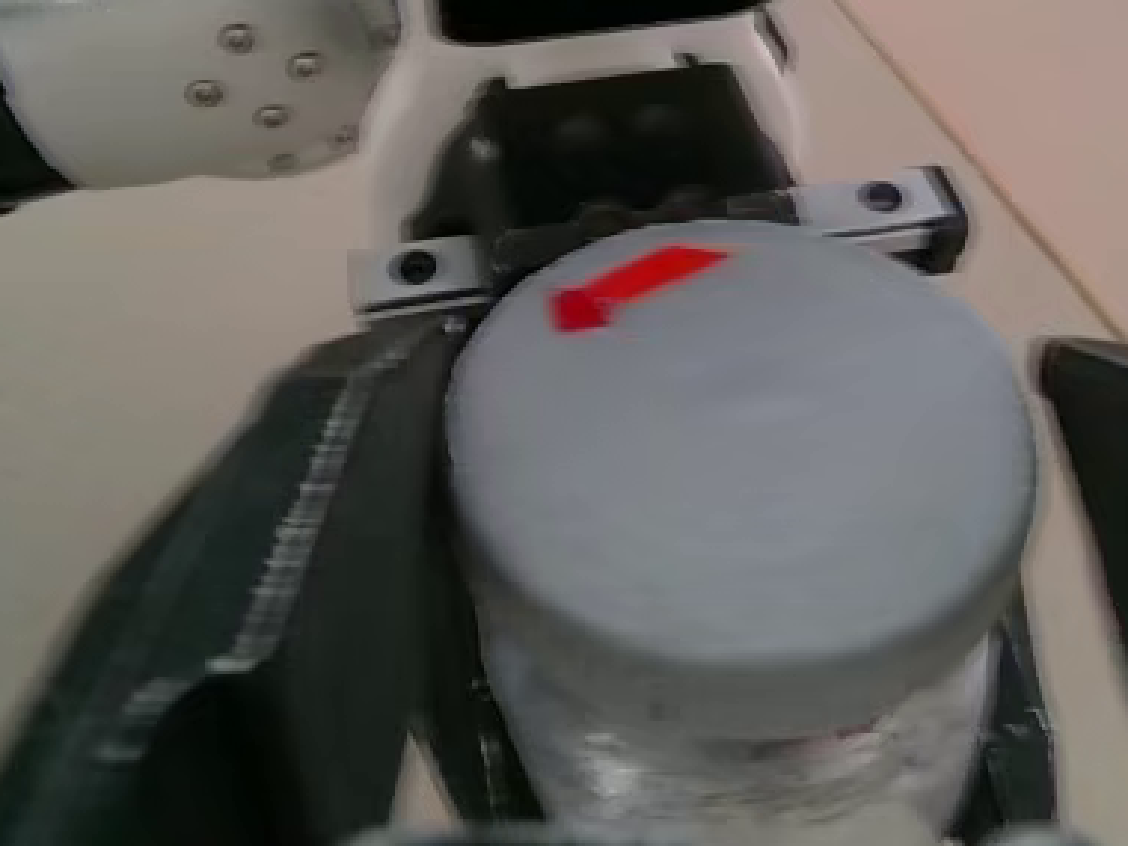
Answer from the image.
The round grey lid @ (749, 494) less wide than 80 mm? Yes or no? Yes
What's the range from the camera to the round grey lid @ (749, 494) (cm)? I'd estimate 8.9 cm.
